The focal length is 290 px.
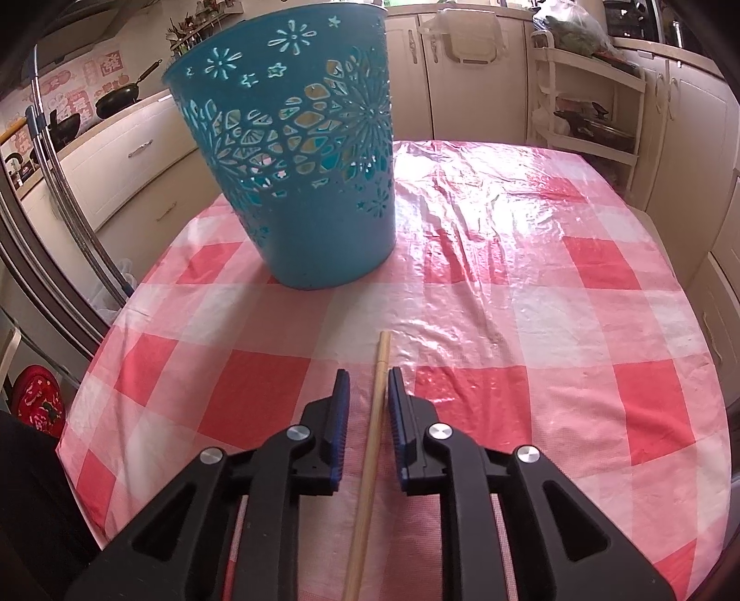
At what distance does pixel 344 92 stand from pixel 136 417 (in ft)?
0.735

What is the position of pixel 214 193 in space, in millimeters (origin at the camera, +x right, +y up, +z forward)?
(-837, 630, 1277)

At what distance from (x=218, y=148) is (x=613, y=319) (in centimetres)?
23.5

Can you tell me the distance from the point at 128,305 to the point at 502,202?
0.374 metres

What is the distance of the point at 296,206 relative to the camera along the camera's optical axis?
13.2 centimetres

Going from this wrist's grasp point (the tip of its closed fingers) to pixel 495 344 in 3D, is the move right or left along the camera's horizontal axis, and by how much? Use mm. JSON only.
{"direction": "right", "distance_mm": 62}

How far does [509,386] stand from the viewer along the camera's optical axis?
0.387ft

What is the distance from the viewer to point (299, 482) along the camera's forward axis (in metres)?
0.065

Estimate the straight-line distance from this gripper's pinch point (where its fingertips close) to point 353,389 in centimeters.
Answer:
1.0

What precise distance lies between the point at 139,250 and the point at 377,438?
1.280m

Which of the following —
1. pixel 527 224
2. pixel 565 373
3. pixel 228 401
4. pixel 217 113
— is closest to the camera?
pixel 217 113

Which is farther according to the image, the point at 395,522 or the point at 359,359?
the point at 359,359

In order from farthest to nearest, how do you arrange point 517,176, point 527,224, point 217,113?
point 517,176 → point 527,224 → point 217,113

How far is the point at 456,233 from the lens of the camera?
7.77 inches

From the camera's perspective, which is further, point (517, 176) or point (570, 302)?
point (517, 176)

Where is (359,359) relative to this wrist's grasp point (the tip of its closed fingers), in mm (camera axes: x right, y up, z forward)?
(-7, 11, 14)

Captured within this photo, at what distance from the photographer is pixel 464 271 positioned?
0.561 ft

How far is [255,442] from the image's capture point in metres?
0.119

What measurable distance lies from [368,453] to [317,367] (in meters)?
0.053

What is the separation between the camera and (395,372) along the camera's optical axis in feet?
0.387

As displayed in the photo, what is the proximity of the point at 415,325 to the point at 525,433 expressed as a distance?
0.263 ft

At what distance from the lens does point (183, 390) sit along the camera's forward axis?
0.473ft

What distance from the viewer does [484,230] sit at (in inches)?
7.69

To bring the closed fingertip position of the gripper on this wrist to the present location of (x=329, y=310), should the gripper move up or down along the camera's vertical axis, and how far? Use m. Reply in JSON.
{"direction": "up", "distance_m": 0.036}

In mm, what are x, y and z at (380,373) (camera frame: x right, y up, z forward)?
(5, -31, 135)

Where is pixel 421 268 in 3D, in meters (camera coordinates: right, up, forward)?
(0.033, 0.026, 0.180)
